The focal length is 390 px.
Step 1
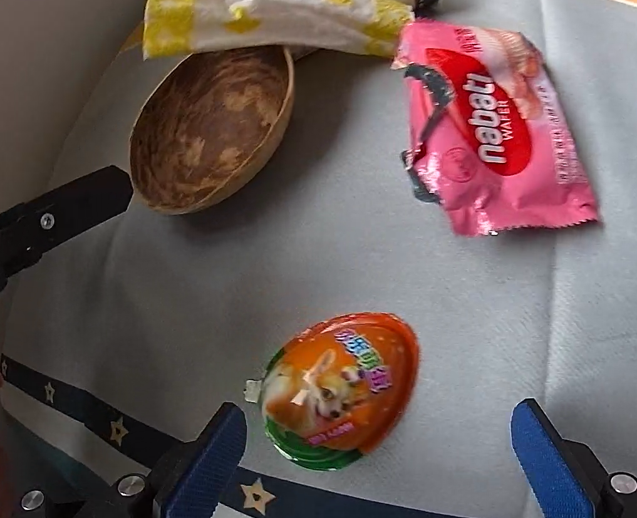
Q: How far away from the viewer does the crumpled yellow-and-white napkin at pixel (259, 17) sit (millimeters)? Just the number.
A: 143
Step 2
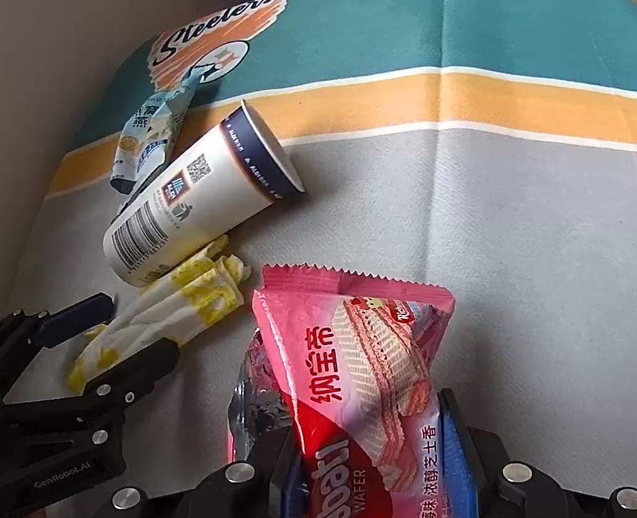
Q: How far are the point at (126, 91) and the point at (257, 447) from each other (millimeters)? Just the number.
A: 405
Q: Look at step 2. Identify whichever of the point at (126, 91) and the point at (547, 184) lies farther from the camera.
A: point at (126, 91)
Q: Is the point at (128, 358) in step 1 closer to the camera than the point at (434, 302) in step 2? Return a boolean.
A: False
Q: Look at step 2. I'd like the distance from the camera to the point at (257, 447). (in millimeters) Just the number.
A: 87
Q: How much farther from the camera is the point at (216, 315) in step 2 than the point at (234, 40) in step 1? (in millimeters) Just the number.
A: 33
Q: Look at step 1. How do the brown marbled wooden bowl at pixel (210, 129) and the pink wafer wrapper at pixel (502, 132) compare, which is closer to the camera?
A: pink wafer wrapper
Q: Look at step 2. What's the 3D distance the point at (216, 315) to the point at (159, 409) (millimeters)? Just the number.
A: 66
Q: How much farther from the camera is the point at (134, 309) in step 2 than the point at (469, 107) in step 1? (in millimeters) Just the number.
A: 68
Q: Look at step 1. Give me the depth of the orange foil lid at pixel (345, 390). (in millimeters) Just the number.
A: 121
